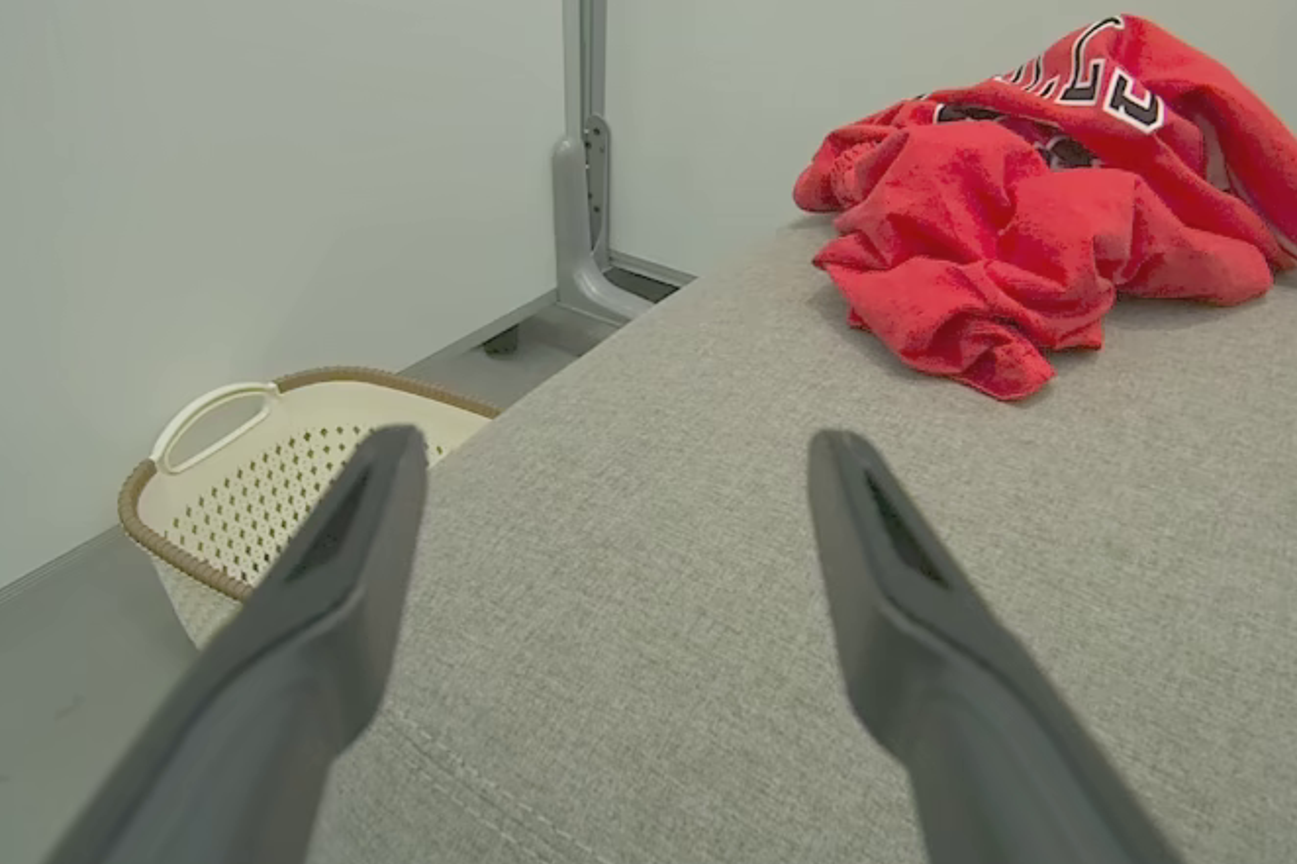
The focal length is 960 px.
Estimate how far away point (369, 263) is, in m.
0.826
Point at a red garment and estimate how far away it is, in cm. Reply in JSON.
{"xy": [992, 245], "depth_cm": 35.7}
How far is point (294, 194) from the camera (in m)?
0.745
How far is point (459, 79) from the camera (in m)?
0.851
